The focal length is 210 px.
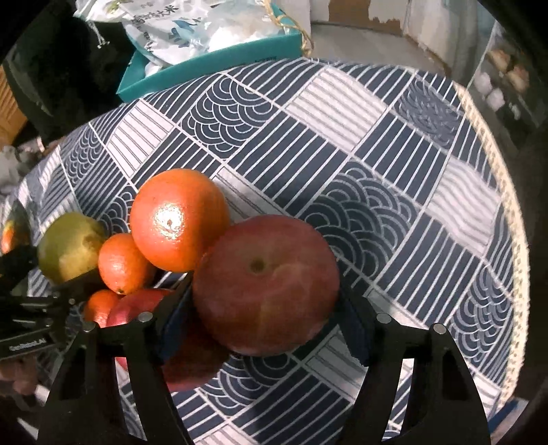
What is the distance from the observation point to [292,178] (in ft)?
0.519

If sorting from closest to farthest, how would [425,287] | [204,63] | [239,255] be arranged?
1. [239,255]
2. [425,287]
3. [204,63]

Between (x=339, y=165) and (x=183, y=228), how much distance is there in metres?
0.122

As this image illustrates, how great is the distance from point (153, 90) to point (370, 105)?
347 mm

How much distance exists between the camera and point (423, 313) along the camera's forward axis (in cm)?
10.9

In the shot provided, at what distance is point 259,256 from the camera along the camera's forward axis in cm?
8.6

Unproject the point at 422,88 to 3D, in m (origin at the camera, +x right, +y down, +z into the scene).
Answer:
(0.170, -0.143, 0.145)

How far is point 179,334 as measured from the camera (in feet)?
0.254

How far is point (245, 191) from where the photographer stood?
161 millimetres

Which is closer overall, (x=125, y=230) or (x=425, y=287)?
(x=425, y=287)

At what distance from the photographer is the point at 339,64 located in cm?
16.3

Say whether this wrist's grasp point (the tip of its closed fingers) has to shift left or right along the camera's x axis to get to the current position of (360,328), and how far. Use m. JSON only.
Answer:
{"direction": "right", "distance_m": 0.036}

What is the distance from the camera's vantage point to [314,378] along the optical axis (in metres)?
0.110

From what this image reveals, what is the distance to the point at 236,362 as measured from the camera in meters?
0.122

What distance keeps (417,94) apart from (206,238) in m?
0.241

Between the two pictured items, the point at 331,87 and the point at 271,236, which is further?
the point at 331,87

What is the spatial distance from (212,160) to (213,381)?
175mm

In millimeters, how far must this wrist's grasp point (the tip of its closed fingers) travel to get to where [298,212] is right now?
53

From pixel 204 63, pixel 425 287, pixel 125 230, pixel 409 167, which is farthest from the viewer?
pixel 204 63

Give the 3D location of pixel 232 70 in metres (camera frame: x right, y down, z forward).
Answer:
(-0.033, -0.154, 0.174)

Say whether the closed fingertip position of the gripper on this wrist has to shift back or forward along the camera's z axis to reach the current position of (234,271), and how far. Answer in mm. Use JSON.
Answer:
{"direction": "back", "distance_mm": 44}

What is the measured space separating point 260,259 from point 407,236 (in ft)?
0.374

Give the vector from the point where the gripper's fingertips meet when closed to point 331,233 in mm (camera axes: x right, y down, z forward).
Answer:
(45, -28, 13)

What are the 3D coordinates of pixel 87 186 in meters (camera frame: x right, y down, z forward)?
(-0.211, -0.042, 0.183)

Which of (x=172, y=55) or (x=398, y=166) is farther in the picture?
(x=172, y=55)

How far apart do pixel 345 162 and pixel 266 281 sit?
4.74 inches

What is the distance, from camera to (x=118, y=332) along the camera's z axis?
0.061 meters
